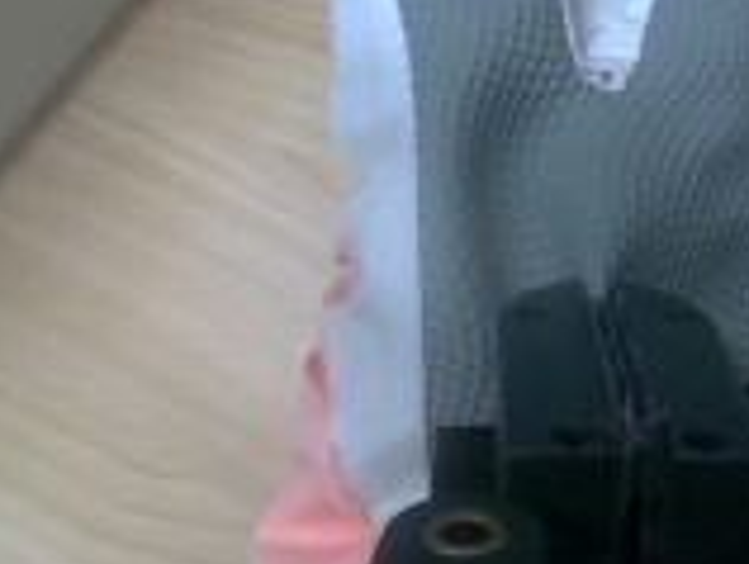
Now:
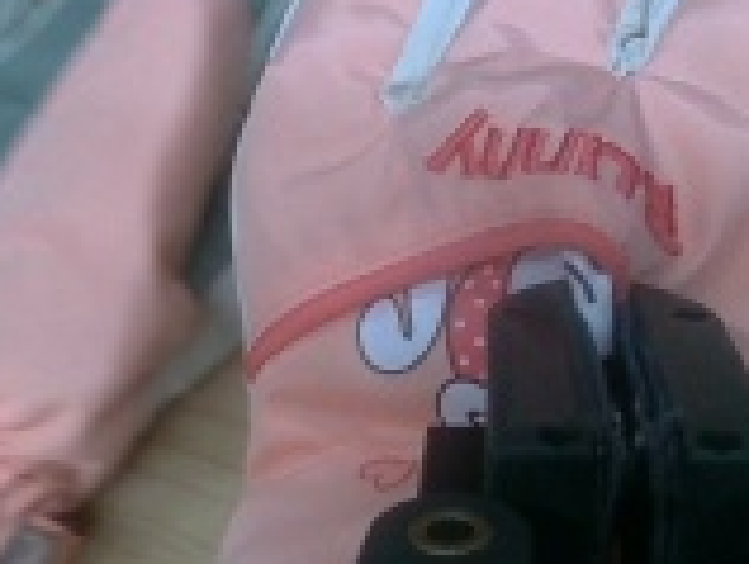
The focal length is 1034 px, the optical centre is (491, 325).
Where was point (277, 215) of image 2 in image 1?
out of view
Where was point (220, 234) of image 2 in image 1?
out of view
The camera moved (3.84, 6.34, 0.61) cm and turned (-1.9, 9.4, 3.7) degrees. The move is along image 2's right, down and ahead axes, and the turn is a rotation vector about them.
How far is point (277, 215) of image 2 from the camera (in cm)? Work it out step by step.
Match in image 1: out of view, so can't triangulate
Depth by eye ≈ 14.2 cm
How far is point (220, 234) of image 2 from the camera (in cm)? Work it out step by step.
Match in image 1: out of view, so can't triangulate
Depth by eye ≈ 19.4 cm
